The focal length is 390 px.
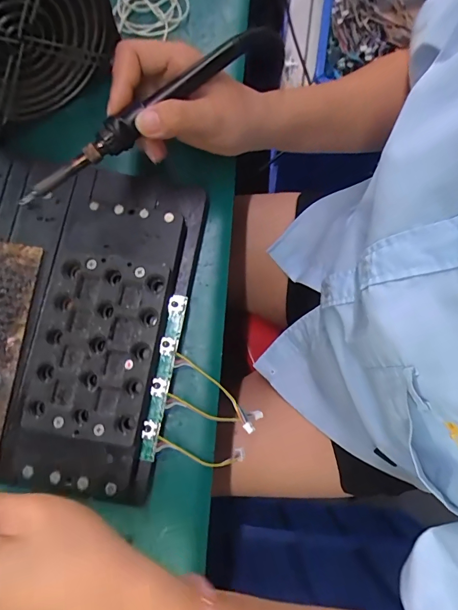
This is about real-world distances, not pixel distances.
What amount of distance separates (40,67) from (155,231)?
0.146 m

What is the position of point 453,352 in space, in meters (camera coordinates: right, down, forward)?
(0.126, 0.027, 0.213)

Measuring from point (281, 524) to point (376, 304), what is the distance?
615 millimetres

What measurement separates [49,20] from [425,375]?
32.9cm

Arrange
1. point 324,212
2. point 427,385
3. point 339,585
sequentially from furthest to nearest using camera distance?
point 339,585, point 324,212, point 427,385

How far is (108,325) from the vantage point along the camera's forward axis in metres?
0.277

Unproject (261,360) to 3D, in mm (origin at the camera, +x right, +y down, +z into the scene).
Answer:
(40, 68, 477)

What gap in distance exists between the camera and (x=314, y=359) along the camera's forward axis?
1.431ft

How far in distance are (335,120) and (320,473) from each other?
0.394 meters

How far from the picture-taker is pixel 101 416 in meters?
0.268

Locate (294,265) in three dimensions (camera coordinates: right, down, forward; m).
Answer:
(0.079, -0.047, 0.461)

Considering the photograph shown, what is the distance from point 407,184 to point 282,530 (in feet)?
2.248

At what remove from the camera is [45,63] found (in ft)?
0.945

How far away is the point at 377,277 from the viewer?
10.69 inches

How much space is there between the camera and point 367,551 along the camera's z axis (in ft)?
2.225

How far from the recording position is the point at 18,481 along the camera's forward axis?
0.271 metres

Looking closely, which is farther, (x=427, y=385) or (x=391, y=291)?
(x=391, y=291)

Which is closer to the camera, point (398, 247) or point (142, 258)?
point (398, 247)

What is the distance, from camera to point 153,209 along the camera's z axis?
0.971ft

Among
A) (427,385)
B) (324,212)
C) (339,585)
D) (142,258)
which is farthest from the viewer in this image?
(339,585)

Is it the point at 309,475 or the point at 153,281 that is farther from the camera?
the point at 309,475

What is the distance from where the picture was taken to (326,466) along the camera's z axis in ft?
1.549

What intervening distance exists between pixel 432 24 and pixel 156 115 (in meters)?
0.227
